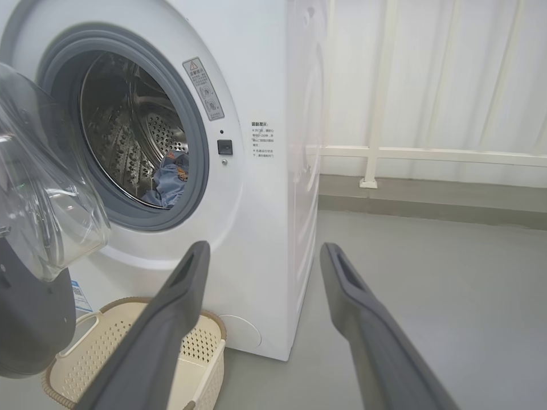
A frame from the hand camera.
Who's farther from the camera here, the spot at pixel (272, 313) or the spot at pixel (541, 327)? The spot at pixel (541, 327).
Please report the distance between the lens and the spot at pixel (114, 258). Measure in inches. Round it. About 23 in.
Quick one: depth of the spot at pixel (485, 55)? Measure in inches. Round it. About 44 in.
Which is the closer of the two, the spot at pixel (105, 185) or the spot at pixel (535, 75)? The spot at pixel (105, 185).
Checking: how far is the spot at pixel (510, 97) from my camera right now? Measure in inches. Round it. About 45 in.
